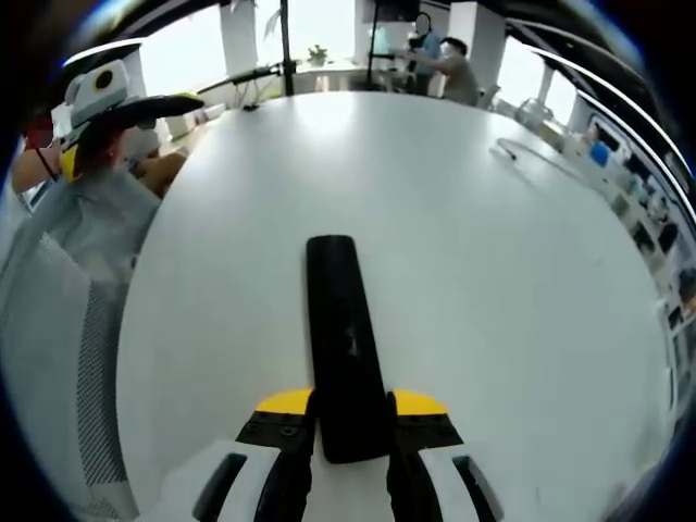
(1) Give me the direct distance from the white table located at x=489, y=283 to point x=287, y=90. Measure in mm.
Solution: About 924 mm
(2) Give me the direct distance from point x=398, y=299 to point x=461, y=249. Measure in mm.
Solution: About 82 mm
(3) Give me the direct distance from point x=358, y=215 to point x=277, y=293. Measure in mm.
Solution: About 101 mm
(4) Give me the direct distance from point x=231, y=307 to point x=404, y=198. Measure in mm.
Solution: About 190 mm
